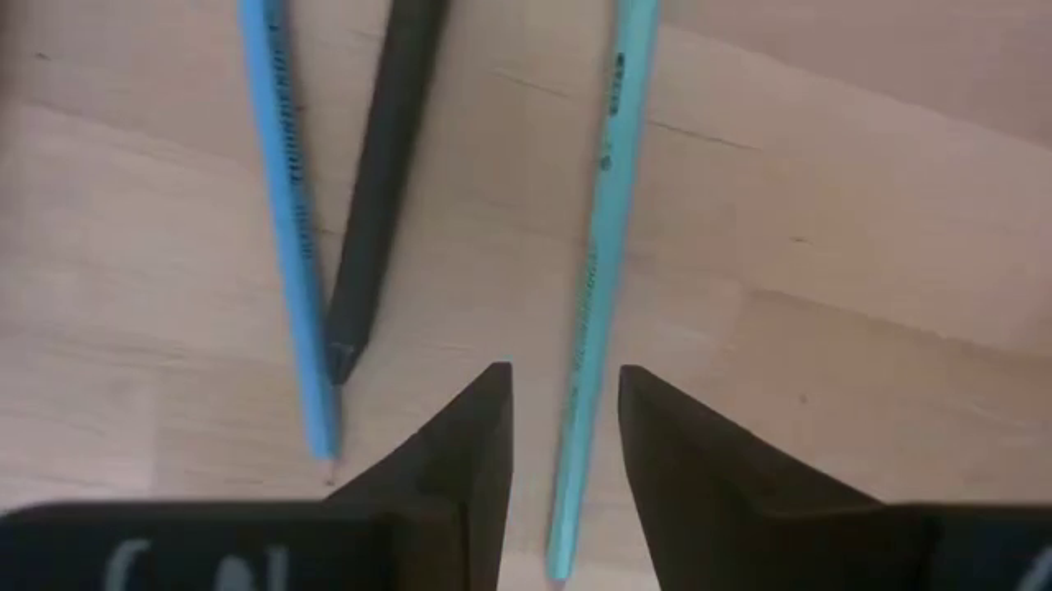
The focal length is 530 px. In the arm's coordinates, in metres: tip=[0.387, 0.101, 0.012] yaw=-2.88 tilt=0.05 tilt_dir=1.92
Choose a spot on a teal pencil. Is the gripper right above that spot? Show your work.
Teal pencil: at (604, 265)
Going straight down, the gripper lands at: (567, 332)
Gap right in the image ≈ 0.008 m
Gap up in the image ≈ 0.019 m
Image right, in the arm's axes = (cos(yaw), sin(yaw)) = (cos(-2.88), sin(-2.88)) = (-0.966, -0.259)
Image up, in the arm's axes = (-sin(yaw), cos(yaw)) = (0.259, -0.966)
Move = gap right * image right + gap up * image up = 0.008 * (-0.966, -0.259) + 0.019 * (0.259, -0.966) = (-0.003, -0.020) m
Target = tip + move = (0.387, 0.101) + (-0.003, -0.020) = (0.384, 0.081) m
Length of the move = sqrt((-0.003)^2 + (-0.020)^2) = 0.02022 m
Lined up (within 0.02 m)? 0.02022 >= 0.02, so no
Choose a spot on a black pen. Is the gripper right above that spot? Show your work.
Black pen: at (373, 199)
Going straight down, the gripper lands at: (567, 332)
Gap right in the image ≈ -0.041 m
Gap up in the image ≈ 0.035 m
Image right, in the arm's axes = (cos(yaw), sin(yaw)) = (cos(-2.88), sin(-2.88)) = (-0.966, -0.259)
Image up, in the arm's axes = (-sin(yaw), cos(yaw)) = (0.259, -0.966)
Move = gap right * image right + gap up * image up = -0.041 * (-0.966, -0.259) + 0.035 * (0.259, -0.966) = (0.049, -0.023) m
Target = tip + move = (0.387, 0.101) + (0.049, -0.023) = (0.436, 0.078) m
Length of the move = sqrt(0.049^2 + (-0.023)^2) = 0.054 m
Lined up (within 0.02 m)? 0.054 >= 0.02, so no
